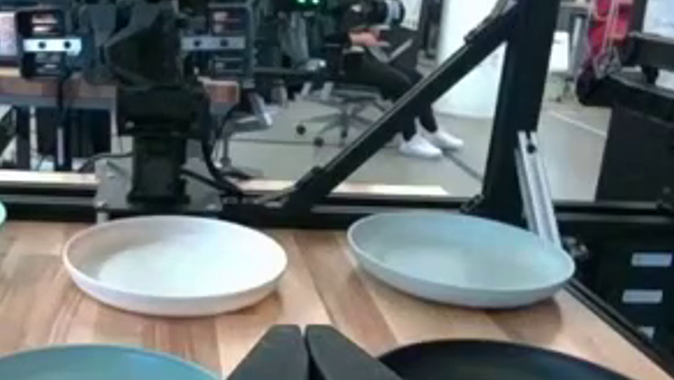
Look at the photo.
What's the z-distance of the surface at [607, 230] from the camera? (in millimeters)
865
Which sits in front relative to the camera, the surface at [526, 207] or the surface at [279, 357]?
surface at [279, 357]
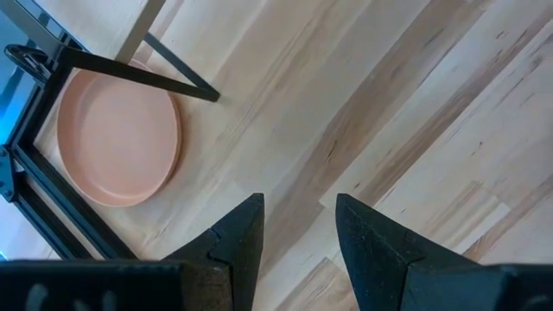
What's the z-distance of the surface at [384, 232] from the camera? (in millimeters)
72
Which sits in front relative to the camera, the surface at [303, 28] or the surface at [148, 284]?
surface at [148, 284]
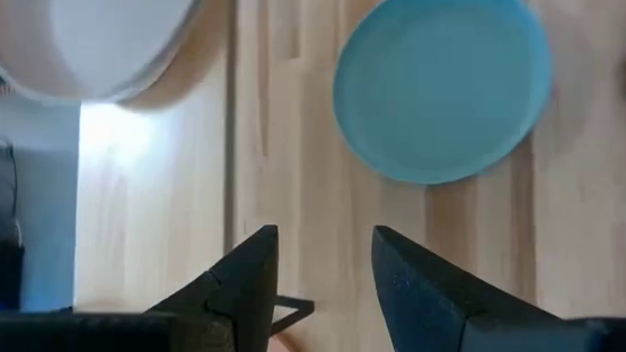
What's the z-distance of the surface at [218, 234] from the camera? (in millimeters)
274
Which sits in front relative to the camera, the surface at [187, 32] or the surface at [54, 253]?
surface at [187, 32]
